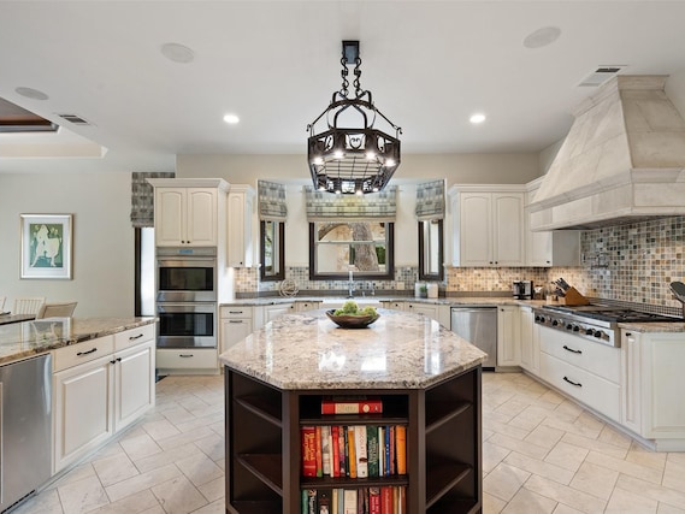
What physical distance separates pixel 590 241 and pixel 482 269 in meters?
1.30

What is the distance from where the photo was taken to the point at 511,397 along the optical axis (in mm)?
3618

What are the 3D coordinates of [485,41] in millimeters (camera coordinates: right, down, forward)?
(997, -1494, 2459)

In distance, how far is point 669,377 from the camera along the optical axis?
2.54 meters

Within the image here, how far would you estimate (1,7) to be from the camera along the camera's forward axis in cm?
216

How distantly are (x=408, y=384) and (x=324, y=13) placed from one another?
7.18 ft

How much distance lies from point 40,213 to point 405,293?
6.14 metres

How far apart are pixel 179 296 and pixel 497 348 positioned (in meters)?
3.99

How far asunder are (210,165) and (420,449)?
467 centimetres

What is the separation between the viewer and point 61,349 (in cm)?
221

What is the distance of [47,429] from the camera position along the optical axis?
2113 mm

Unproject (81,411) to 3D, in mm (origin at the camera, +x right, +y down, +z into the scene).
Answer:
(-1708, 1010, 2366)

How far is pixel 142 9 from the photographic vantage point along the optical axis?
85.5 inches

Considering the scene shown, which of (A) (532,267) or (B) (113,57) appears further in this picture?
(A) (532,267)

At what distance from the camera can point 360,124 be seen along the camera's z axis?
12.9ft

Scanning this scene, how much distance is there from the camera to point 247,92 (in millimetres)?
3218

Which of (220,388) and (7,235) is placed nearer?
(220,388)

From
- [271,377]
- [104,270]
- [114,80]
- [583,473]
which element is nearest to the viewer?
[271,377]

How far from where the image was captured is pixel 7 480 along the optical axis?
1.88 metres

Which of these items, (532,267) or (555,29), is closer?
(555,29)

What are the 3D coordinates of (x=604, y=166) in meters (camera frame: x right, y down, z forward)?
(2.14, -0.73, 2.86)

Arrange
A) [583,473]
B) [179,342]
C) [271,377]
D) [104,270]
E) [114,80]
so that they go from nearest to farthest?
[271,377]
[583,473]
[114,80]
[179,342]
[104,270]

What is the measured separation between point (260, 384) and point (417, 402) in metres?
0.83
